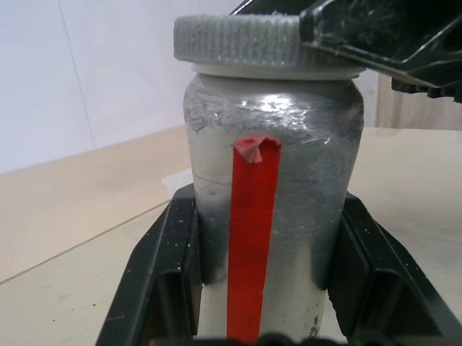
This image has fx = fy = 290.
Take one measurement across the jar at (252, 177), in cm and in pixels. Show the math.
Actual size ~ 3.7 cm
Edges: (193, 180), (350, 173)
Size in the image = sqrt((350 - 193)**2 + (180 - 173)**2) = 157 px
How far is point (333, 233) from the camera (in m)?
0.070
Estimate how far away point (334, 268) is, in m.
0.075
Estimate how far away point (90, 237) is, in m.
0.301
